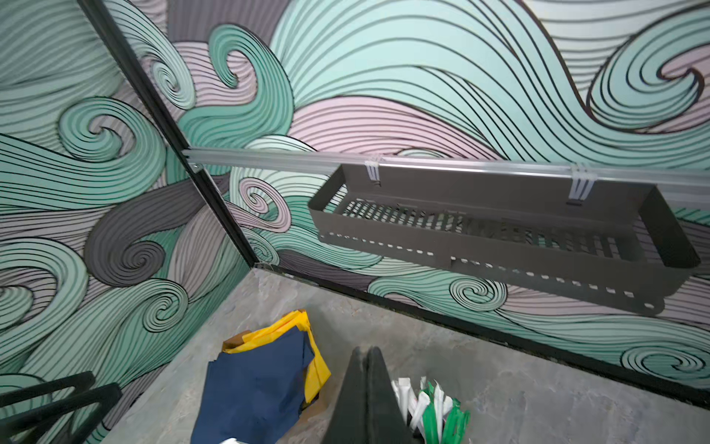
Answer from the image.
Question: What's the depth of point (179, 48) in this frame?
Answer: 47.9 cm.

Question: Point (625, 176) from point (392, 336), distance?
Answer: 50.0 cm.

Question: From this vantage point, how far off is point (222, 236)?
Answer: 80.1 cm.

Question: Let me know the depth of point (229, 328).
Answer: 69.6 cm.

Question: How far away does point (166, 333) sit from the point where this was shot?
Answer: 68.7 cm.

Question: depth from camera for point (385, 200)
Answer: 44.1 cm.

